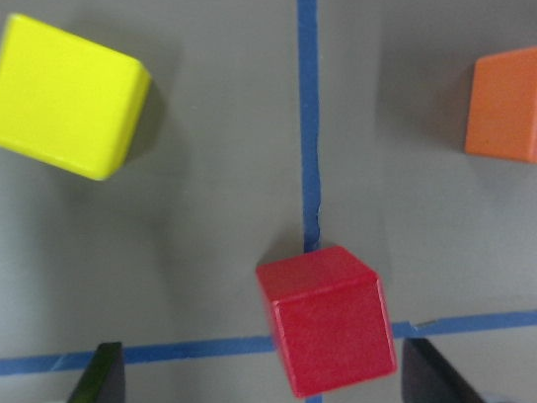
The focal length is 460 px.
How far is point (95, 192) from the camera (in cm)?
22.9
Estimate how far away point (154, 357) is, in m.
0.245
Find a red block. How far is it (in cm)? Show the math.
Pixel: (325, 300)
Edge pixels: (312, 253), (347, 384)
Apparent span = sqrt((347 - 312)^2 + (384 - 253)^2) = 136 px
True span ≈ 6.3 cm
Distance = focal length * true span / apparent span = 460 * 6.3 / 136 = 21.3 cm
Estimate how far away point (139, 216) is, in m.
0.233
